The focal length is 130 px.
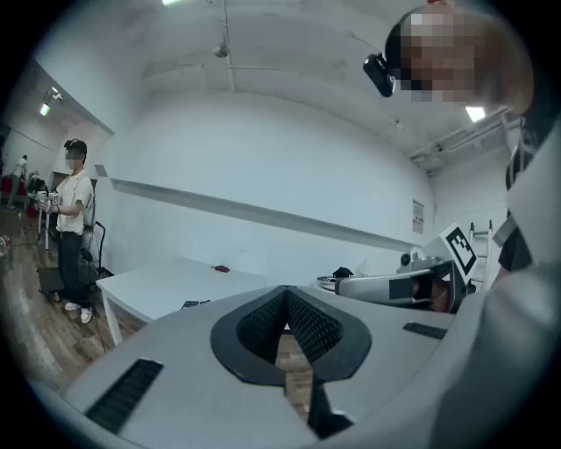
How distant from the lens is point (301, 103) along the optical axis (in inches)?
51.81

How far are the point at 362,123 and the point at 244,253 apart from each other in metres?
2.21

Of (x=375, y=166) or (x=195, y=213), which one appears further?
(x=375, y=166)

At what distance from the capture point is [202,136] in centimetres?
112.2

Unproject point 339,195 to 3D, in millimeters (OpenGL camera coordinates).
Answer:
(604, 290, -1283)

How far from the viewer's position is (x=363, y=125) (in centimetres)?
140.3

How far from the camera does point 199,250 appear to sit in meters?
1.21

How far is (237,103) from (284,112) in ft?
1.83

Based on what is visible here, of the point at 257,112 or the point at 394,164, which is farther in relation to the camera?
the point at 394,164

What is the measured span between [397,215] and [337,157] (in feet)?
3.62

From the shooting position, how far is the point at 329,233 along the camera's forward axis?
4.487 feet

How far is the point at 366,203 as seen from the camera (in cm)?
133.1

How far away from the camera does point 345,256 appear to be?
138.4 centimetres

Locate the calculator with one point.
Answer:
(195, 303)

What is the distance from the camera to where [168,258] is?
1.15 metres

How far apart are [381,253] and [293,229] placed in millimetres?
1229

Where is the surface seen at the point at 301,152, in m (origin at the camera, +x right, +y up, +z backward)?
(0.205, 0.729, -1.253)

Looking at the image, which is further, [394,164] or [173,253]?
[394,164]
